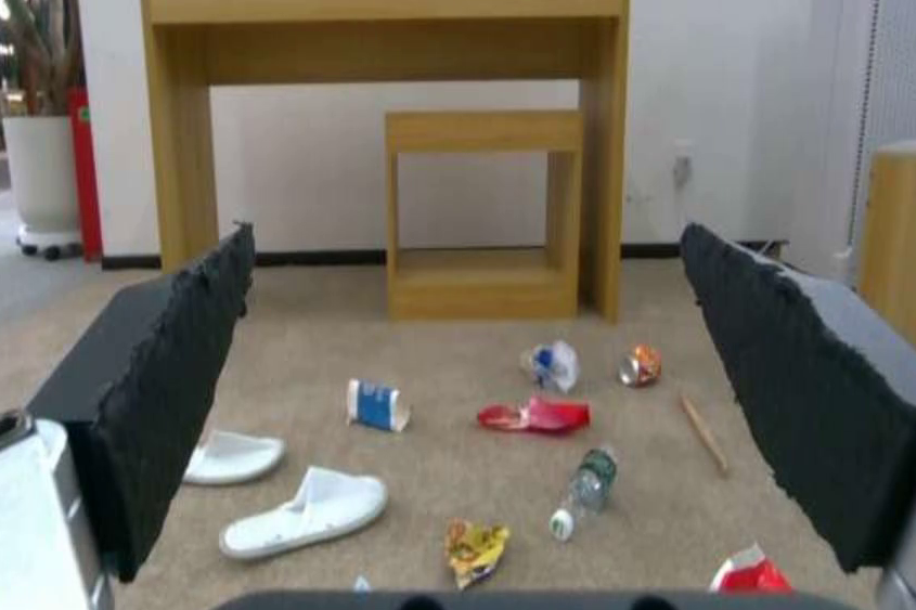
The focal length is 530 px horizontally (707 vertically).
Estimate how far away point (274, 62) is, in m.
1.793
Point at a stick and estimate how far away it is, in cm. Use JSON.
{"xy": [699, 425], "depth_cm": 105.5}
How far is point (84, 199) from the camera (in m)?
2.237
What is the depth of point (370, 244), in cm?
217.8
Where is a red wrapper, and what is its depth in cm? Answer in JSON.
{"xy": [537, 417], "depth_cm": 105.7}
